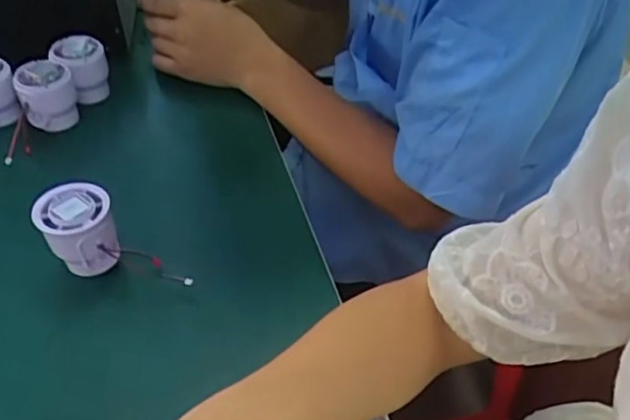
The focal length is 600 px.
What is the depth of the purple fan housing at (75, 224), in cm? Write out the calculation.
Endpoints: (78, 181), (78, 276)
Actual size ≈ 7.2 cm
Size in pixels = 276 - 181 = 95 px
Distance = focal length · actual size / size in pixels = 600 · 7.2 / 95 = 45.5 cm
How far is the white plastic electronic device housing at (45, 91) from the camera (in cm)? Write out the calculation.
Endpoints: (48, 59), (48, 132)
Actual size ≈ 6.9 cm
Size in pixels = 132 - 59 = 73 px
Distance = focal length · actual size / size in pixels = 600 · 6.9 / 73 = 56.7 cm
